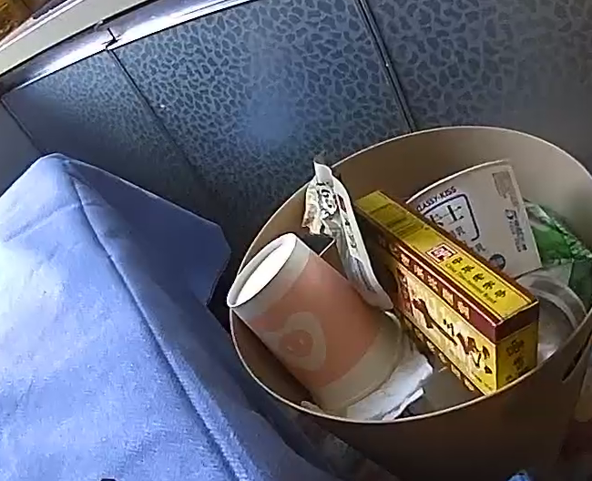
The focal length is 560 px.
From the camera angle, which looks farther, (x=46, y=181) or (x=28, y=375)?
(x=46, y=181)

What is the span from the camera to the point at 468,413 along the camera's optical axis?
0.688 ft

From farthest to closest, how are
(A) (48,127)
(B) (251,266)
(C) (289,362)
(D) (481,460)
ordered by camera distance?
(A) (48,127) → (B) (251,266) → (C) (289,362) → (D) (481,460)

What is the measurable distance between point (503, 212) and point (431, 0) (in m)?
0.27

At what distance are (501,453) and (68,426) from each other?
21.5cm

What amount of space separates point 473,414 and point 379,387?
84mm

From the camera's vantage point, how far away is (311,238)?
0.37 meters

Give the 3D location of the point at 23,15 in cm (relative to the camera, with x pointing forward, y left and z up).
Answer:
(109.7, 61.3, 53.7)

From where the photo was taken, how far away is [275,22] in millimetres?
546

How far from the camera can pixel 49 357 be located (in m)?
0.28

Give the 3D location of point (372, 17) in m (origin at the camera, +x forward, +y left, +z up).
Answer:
(0.488, -0.068, 0.209)

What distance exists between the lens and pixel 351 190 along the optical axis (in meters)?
0.38

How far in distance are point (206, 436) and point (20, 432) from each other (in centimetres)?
12.5

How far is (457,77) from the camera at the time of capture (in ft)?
1.60

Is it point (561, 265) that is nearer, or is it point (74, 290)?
point (561, 265)

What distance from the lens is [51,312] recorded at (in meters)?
0.31

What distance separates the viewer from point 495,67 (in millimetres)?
460

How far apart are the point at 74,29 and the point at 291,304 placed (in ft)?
1.91

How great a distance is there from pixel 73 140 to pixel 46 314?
69.2cm

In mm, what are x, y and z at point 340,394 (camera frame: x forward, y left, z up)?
(294, -24, -83)

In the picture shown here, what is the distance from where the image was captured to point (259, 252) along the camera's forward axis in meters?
0.35

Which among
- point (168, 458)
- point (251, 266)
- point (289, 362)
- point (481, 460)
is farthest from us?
point (251, 266)

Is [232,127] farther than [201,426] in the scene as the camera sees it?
Yes
